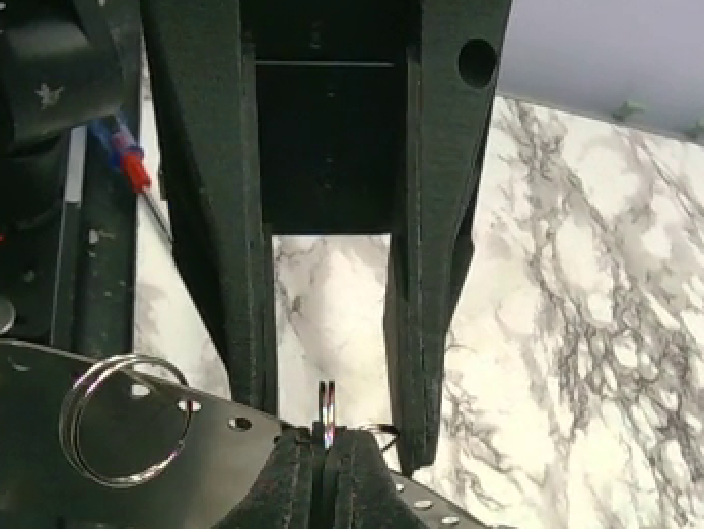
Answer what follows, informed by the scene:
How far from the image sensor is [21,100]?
0.37m

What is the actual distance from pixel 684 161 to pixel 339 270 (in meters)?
0.45

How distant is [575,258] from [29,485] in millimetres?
556

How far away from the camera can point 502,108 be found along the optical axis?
0.76 m

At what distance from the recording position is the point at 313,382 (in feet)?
1.57

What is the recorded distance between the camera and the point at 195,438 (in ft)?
0.49

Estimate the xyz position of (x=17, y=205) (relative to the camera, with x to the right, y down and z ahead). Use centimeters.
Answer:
(-18.6, -3.2, 45.0)

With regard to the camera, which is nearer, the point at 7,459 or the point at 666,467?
the point at 7,459

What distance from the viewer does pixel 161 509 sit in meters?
0.15

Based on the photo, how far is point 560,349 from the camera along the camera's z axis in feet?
1.88

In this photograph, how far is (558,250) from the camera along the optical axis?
64.7 centimetres

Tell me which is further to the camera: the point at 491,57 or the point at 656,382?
the point at 656,382

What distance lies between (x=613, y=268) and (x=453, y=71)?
53.8 centimetres

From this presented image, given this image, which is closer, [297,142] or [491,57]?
[491,57]

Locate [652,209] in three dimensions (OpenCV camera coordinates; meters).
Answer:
(0.277, -0.050, 0.735)

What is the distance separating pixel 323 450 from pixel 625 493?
1.437 feet

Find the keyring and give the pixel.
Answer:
(325,396)

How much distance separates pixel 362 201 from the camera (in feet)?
0.68
